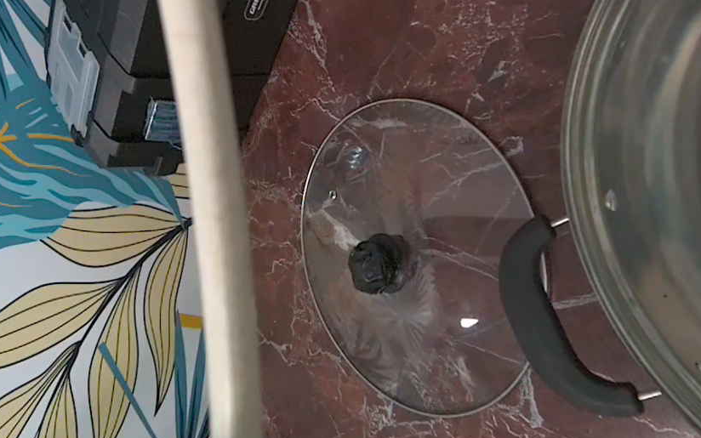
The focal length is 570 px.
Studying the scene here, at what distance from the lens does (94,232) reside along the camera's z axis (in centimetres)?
66.3

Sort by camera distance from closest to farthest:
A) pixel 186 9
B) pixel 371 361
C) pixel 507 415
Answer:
pixel 186 9 → pixel 507 415 → pixel 371 361

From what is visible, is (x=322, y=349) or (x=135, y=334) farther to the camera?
(x=135, y=334)

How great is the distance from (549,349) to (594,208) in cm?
6.4

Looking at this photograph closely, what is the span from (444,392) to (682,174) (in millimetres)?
257

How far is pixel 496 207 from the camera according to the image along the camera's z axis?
1.450 feet

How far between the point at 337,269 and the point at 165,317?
0.974ft

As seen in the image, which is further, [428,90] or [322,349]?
[322,349]

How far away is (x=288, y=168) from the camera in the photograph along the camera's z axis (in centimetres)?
59.6

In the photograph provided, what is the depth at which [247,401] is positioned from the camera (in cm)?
7.1

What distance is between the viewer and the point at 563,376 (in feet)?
0.953

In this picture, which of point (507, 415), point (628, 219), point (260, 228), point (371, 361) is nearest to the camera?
point (628, 219)

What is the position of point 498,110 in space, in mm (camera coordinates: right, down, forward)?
(100, -75, 430)

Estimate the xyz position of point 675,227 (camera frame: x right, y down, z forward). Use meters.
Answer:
(0.149, 0.001, 0.306)

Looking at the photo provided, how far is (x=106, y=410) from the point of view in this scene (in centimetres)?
67.3

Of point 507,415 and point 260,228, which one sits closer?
point 507,415

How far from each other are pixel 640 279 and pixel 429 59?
9.16 inches

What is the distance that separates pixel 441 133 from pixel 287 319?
10.71 inches

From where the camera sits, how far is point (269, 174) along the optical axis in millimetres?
620

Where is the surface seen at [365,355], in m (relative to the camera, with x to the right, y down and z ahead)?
(0.007, 0.115, 0.554)

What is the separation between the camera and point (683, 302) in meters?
0.294

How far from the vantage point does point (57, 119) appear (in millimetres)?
629

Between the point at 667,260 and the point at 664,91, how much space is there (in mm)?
73
